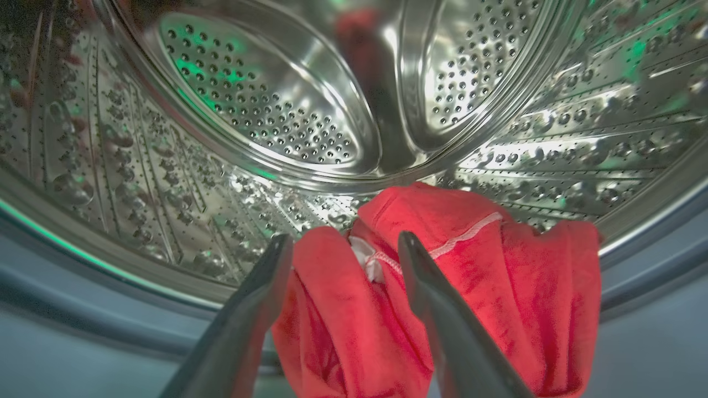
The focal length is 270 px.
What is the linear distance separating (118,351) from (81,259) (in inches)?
1.90

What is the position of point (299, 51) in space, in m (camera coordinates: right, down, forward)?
(-0.063, -0.165, 0.313)

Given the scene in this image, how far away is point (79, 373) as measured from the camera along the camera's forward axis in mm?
101

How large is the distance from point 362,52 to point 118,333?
320 mm

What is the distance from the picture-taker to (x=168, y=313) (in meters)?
0.14

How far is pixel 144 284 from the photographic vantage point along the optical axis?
0.474 ft

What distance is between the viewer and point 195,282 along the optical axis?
16.5cm

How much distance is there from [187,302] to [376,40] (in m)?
0.30

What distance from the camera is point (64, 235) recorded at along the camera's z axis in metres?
0.12

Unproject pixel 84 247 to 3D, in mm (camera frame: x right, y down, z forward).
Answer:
(-136, 27, 130)

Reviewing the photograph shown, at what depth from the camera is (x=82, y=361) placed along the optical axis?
0.10 m

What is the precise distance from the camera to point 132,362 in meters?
0.12

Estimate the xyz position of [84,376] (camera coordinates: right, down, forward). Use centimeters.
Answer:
(-10.8, 7.4, 10.1)

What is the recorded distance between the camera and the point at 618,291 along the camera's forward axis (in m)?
0.12

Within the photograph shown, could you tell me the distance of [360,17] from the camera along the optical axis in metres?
0.29
